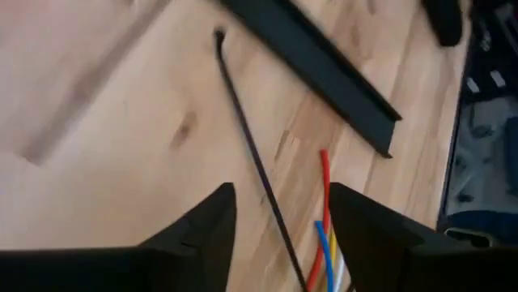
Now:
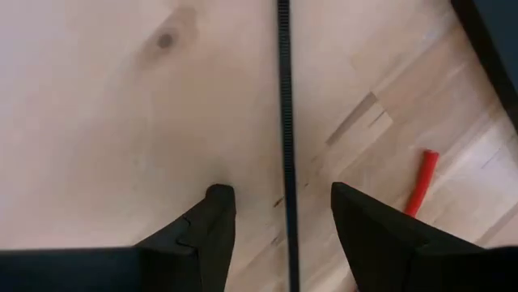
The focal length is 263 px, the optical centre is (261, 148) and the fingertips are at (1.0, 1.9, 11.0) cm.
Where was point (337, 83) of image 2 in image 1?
[269, 129]
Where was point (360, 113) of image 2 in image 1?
[284, 141]
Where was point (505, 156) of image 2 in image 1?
[353, 142]
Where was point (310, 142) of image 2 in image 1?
[267, 162]
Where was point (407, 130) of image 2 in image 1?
[308, 143]
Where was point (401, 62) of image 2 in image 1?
[293, 112]
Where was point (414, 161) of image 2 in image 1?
[317, 157]
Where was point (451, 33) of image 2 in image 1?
[307, 93]
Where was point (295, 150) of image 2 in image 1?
[263, 166]
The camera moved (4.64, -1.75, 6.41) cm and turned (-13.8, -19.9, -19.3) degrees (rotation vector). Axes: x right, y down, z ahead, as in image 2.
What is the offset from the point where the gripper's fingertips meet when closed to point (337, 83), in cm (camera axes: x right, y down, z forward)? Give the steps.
Match in image 1: (269, 129)
Lens distortion: small
With the camera's turn undone = (269, 129) rotated by (13.8, 19.9, 19.3) degrees = (385, 80)
Disparity in x = 385 - 337 = 48 px
Pixels from centre = 385 - 261 = 124 px
Depth = (focal length * move right - pixels from centre * move ahead) / disparity = (263 * 4.64 - 124 * 6.41) / 48 = (1220.32 - 794.84) / 48 = 425.48 / 48 = 8.9 cm
Right of the camera = (x - centre x) * depth / focal length = (337 - 261) * 8.9 / 263 = 2.6 cm
Down from the camera = (y - centre y) * depth / focal length = (83 - 148) * 8.9 / 263 = -2.2 cm
From the fingertips = (right, down, depth) - fingertips = (2.6, -2.2, 8.9) - (1.0, 1.9, 11.0) = (1.6, -4.1, -2.1) cm
Would the fingertips close on that exact spot? no
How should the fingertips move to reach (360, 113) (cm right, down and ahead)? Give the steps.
Match in image 1: (284, 141)
Lens distortion: small
With the camera's turn undone = (284, 141) rotated by (13.8, 19.9, 19.3) degrees = (397, 99)
Disparity in x = 397 - 360 = 37 px
Pixels from centre = 397 - 261 = 136 px
Depth = (focal length * move right - pixels from centre * move ahead) / disparity = (263 * 4.64 - 136 * 6.41) / 37 = (1220.32 - 871.76) / 37 = 348.56 / 37 = 9.4 cm
Right of the camera = (x - centre x) * depth / focal length = (360 - 261) * 9.4 / 263 = 3.5 cm
Down from the camera = (y - centre y) * depth / focal length = (113 - 148) * 9.4 / 263 = -1.3 cm
From the fingertips = (right, down, depth) - fingertips = (3.5, -1.3, 9.4) - (1.0, 1.9, 11.0) = (2.5, -3.2, -1.6) cm
Would the fingertips close on that exact spot? no
